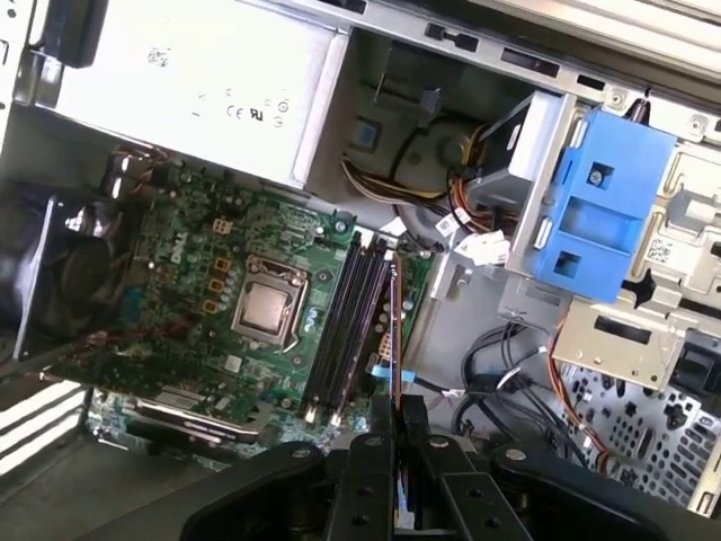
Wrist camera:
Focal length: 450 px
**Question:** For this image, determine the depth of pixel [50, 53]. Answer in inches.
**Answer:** 8 inches.

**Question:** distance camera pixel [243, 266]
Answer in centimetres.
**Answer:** 37 centimetres.

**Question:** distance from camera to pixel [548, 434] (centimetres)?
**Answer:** 36 centimetres.

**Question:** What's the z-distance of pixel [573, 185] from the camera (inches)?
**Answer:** 8 inches.

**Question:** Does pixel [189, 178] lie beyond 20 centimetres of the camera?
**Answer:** Yep.

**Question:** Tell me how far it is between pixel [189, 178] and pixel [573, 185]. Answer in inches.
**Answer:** 11 inches.

